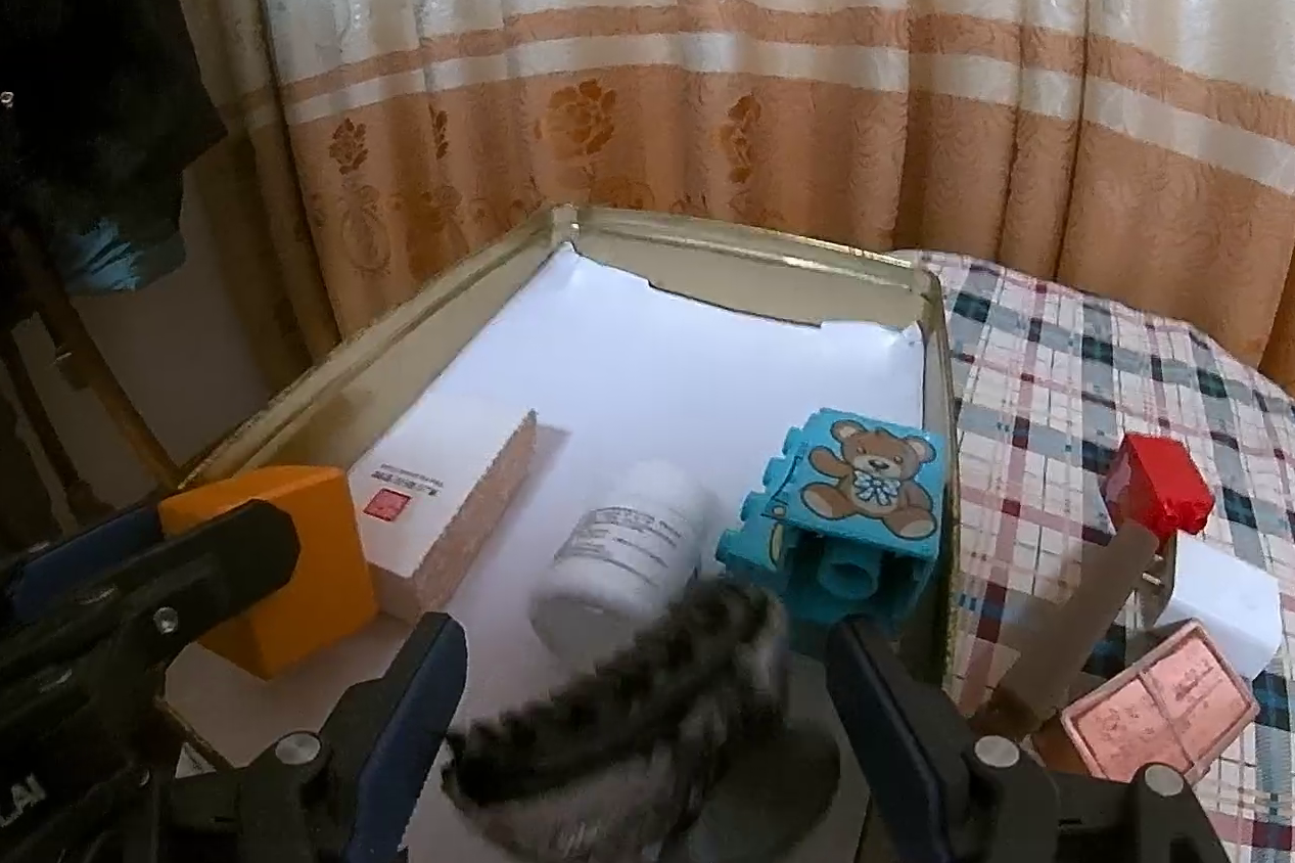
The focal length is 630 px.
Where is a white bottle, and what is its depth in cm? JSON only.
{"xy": [633, 548], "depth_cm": 14.3}
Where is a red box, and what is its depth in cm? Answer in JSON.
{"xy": [1155, 484], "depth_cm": 16.8}
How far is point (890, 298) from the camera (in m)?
0.272
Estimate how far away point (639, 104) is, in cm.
56.0
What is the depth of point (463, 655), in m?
0.110
